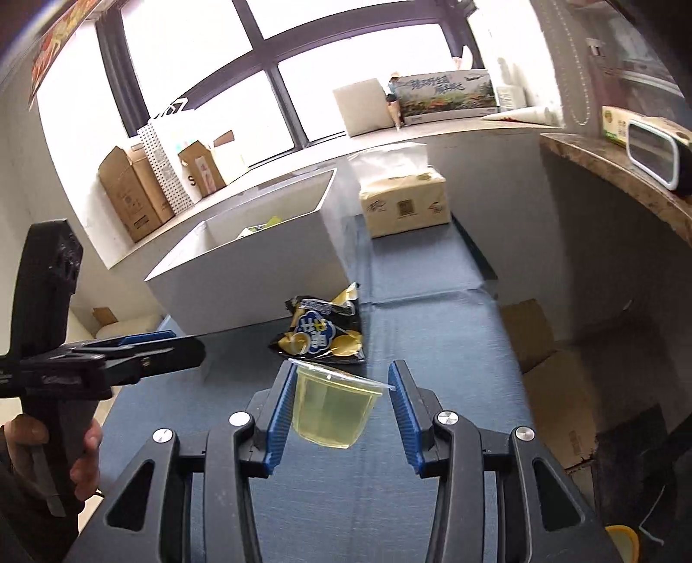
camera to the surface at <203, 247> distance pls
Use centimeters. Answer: 46.1
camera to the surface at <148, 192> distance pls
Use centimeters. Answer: 72.5
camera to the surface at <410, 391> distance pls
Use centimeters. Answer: 9.1
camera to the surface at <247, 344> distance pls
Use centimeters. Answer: 32.2
